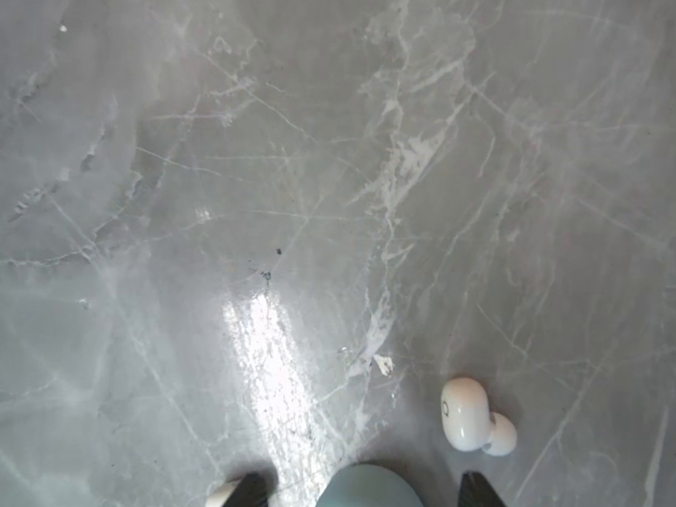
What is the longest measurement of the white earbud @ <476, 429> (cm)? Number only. 2.7
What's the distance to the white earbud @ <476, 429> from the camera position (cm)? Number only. 13.0
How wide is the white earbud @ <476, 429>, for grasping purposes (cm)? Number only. 1.6
